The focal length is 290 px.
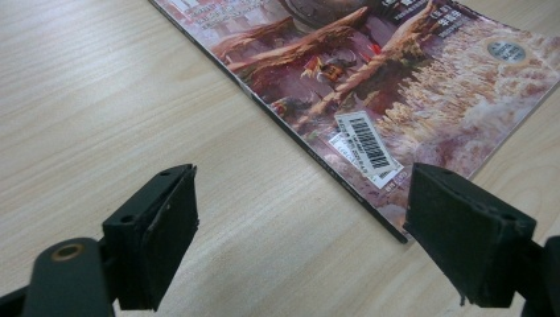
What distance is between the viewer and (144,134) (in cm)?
15.8

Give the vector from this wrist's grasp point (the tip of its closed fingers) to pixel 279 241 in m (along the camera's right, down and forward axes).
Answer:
(-0.010, 0.030, 0.018)

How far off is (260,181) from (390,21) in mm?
161

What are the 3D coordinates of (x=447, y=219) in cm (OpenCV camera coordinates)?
(4.4, 1.6, 7.6)

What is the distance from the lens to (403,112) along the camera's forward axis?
167mm

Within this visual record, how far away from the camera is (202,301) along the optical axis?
0.117 meters

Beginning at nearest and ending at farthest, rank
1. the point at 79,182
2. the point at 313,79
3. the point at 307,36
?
the point at 79,182 → the point at 313,79 → the point at 307,36

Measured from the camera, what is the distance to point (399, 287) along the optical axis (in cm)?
12.3

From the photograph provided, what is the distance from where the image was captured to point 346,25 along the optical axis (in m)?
0.208

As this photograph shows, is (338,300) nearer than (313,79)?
Yes

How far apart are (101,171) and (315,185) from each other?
109 mm

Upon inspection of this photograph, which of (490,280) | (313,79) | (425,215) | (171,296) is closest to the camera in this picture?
(490,280)

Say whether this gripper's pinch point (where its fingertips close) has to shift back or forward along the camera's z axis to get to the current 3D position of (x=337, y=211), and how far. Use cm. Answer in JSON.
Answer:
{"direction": "forward", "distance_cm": 2.6}

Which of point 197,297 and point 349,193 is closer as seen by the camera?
point 197,297

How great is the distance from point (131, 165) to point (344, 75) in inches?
5.28

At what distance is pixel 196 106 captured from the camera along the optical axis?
170mm

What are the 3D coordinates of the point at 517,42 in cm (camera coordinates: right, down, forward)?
(16.9, -8.3, 20.3)

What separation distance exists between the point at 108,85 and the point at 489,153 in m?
0.225

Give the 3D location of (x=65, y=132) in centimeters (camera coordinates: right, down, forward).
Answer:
(-11.8, -1.4, 15.6)

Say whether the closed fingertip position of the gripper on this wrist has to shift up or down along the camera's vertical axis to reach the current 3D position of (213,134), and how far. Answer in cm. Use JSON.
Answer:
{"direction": "up", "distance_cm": 2.1}

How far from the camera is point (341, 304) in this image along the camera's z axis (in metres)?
0.119

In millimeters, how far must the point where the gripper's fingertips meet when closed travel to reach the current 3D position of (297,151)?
46

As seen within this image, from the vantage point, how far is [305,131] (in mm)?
161

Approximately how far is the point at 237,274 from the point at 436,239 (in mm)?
80

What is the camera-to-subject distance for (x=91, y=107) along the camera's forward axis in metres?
0.166

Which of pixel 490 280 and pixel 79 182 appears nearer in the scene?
pixel 490 280

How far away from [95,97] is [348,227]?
0.162m
